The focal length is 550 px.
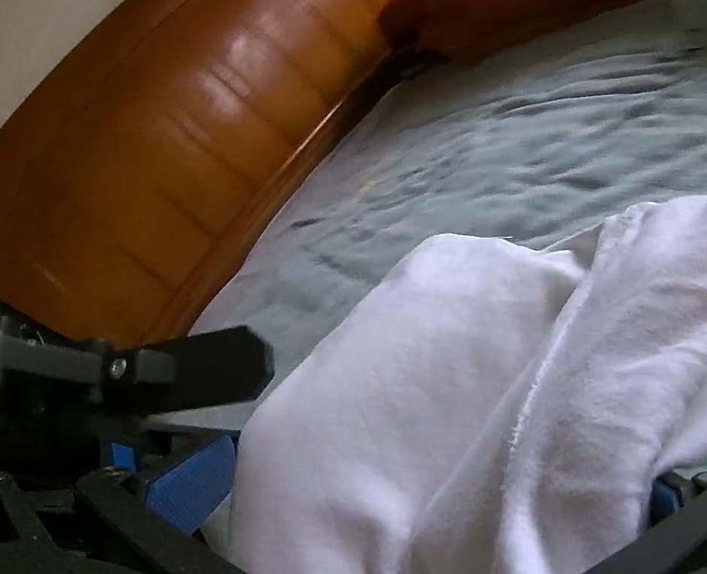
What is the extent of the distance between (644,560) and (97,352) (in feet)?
0.501

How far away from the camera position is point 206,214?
1.049 meters

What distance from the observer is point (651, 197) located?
35.8 cm

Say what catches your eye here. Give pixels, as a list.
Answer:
- creased cloth (509, 365)

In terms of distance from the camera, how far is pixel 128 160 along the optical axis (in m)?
0.991

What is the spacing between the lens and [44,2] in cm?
95.1

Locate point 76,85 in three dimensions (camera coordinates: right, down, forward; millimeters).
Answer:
(-550, -395, 959)

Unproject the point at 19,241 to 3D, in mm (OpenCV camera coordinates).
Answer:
(-631, -90, 920)

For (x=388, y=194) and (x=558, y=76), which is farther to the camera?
(x=388, y=194)

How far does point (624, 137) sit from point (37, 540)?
486 mm

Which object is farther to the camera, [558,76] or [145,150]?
[145,150]

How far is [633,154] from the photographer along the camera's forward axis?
406 mm

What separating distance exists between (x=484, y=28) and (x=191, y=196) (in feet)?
1.990

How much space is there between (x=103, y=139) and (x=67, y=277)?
26.7 centimetres

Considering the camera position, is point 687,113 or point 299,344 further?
point 299,344

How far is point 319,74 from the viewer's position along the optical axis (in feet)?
3.685

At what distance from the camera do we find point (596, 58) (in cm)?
56.7

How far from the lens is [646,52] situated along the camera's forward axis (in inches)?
19.51
